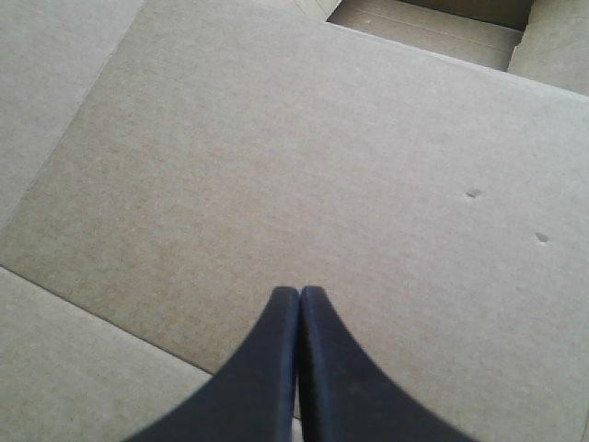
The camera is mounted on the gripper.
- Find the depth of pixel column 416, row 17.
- 395 millimetres.
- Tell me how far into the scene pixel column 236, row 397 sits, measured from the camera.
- 70 millimetres.
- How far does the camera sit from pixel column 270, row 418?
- 64 millimetres.
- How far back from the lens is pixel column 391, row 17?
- 396 millimetres.
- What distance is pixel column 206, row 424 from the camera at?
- 62 millimetres.
